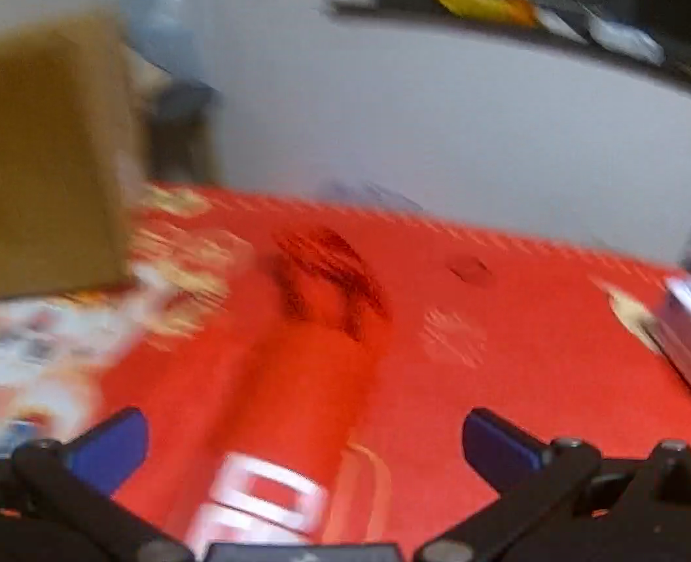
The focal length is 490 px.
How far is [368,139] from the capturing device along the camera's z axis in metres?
1.208

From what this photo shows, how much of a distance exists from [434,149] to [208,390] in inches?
39.34

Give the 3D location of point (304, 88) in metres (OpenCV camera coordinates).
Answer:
(-0.096, -0.485, 1.163)

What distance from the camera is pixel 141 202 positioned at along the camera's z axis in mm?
540

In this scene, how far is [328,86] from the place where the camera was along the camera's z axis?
1.152 m

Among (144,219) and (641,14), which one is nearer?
(144,219)

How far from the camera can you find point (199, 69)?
3.819 feet

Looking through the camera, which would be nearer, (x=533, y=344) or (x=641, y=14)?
(x=533, y=344)

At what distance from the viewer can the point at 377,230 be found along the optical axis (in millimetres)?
536

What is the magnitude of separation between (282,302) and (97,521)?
0.368 metres

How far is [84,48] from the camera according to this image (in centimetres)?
30.9

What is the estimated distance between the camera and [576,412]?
34.2cm

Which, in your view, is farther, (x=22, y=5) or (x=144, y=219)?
(x=22, y=5)

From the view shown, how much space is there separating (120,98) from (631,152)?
1178 millimetres

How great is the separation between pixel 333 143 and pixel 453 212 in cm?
36.4

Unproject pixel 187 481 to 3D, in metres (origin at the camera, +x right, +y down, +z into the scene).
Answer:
(-0.098, 0.126, 0.278)

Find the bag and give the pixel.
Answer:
(299, 413)

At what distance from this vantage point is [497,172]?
46.79 inches
